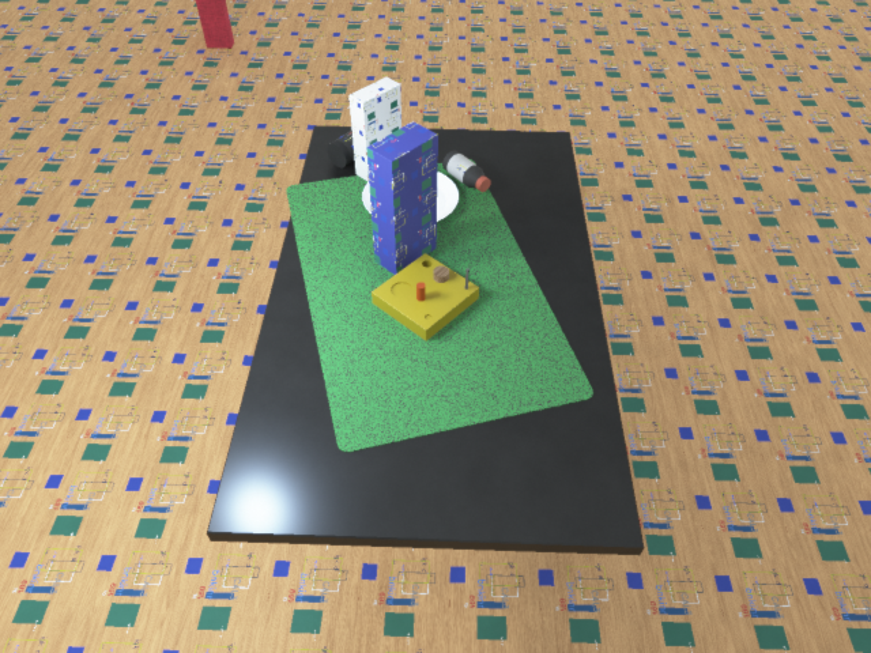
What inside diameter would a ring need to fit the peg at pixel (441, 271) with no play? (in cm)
2.8 cm

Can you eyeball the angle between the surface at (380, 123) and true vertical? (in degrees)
0 deg

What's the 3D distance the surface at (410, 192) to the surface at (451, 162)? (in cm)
31.1 cm

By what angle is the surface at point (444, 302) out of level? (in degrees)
1 deg

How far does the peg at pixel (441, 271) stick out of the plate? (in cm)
1.5 cm

